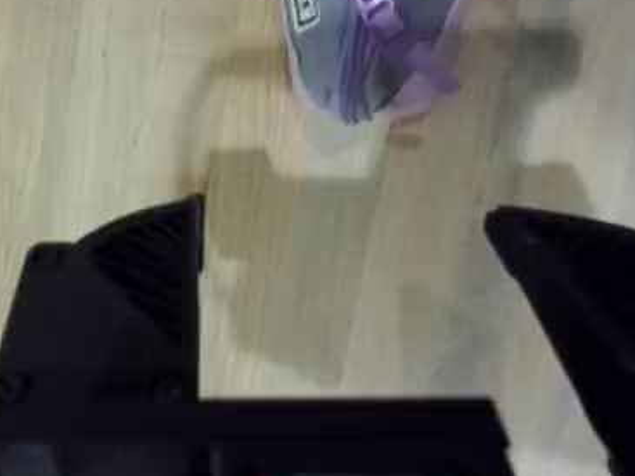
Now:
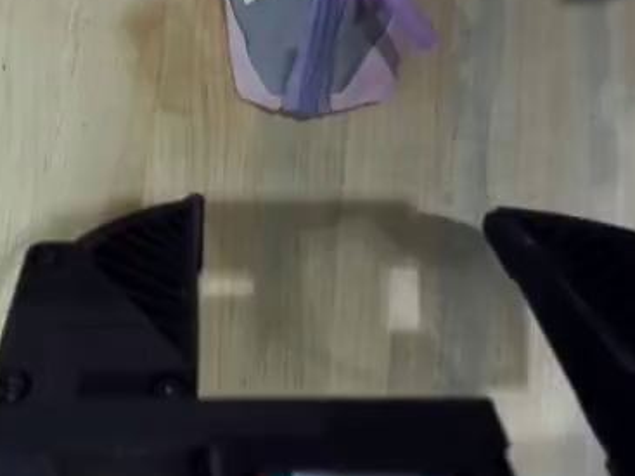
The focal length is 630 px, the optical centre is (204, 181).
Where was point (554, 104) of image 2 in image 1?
[597, 124]
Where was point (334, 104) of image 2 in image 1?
[375, 118]
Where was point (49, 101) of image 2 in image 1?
[138, 86]
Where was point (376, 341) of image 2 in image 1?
[391, 313]
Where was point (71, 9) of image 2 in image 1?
[159, 5]
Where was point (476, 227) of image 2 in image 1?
hidden
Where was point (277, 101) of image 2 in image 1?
[324, 110]
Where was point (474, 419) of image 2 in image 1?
on the gripper
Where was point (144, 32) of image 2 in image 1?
[219, 29]
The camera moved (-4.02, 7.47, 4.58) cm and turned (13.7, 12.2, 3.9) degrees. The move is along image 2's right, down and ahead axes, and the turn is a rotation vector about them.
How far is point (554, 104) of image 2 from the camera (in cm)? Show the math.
Same point in image 1: (597, 124)
Lens distortion: small
Without the rotation = (597, 124) rotated by (-13.7, -12.2, -3.9) degrees = (431, 254)
Parallax in y = 254 − 104 = 150 px
Pixels from centre = 254 − 181 = 73 px
Depth = (focal length × move down − pixels from centre × move ahead) / parallax = (630 × 7.47 − 73 × 4.58) / 150 = (4706.1 − 334.34) / 150 = 4371.76 / 150 = 29.1 cm
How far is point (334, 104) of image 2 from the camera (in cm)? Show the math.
Same point in image 1: (375, 118)
Lens distortion: small
Without the rotation = (375, 118) rotated by (-13.7, -12.2, -3.9) degrees = (237, 263)
Parallax in y = 263 − 104 = 159 px
Pixels from centre = 263 − 181 = 82 px
Depth = (focal length × move down − pixels from centre × move ahead) / parallax = (630 × 7.47 − 82 × 4.58) / 159 = (4706.1 − 375.56) / 159 = 4330.54 / 159 = 27.2 cm
